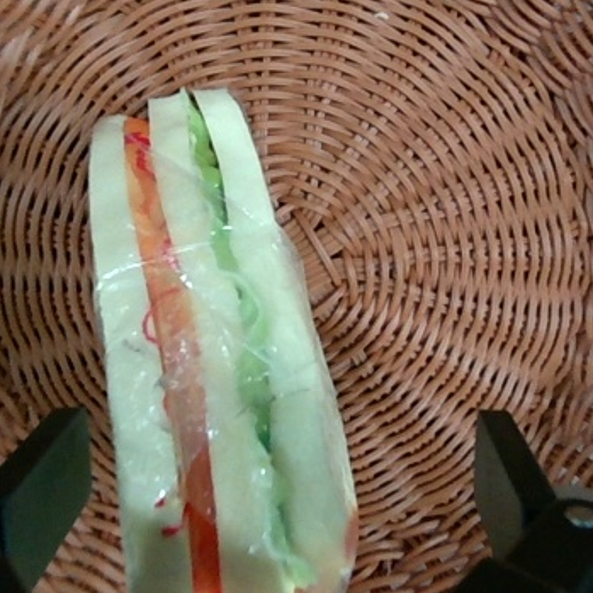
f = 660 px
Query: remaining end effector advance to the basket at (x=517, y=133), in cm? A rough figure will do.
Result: 8 cm
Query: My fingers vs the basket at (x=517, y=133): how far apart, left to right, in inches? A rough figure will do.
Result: right: 3 in
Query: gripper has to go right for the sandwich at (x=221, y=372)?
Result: no
